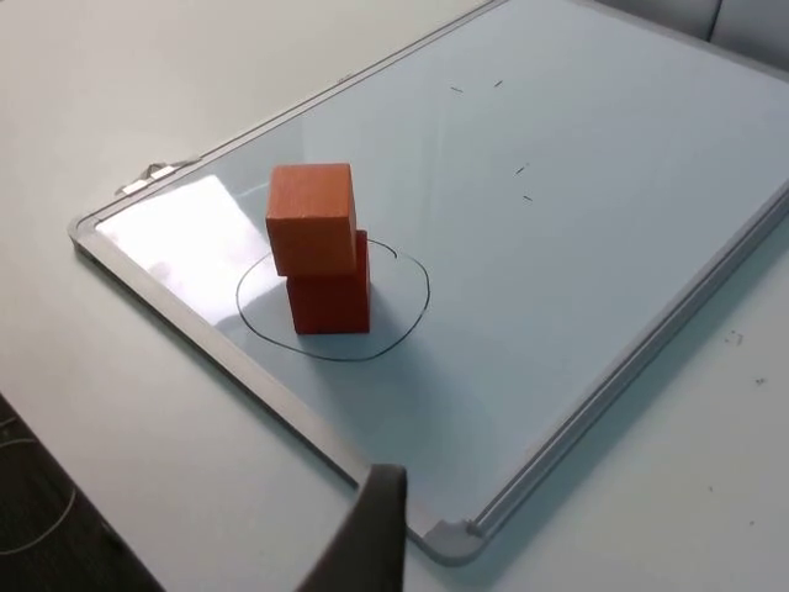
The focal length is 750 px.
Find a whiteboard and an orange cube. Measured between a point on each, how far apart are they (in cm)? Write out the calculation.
Whiteboard: pixel (568, 172), depth ≈ 61.4 cm
Orange cube: pixel (311, 216), depth ≈ 43.0 cm
Difference across the image ≈ 19.9 cm
Depth difference = 61.4 - 43.0 = 18.4 cm
Total distance = √(difference across the image² + depth difference²) = √(19.9² + 18.4²) = 27.1 cm
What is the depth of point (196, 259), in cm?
55.2
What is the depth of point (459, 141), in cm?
64.7
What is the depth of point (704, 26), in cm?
76.9
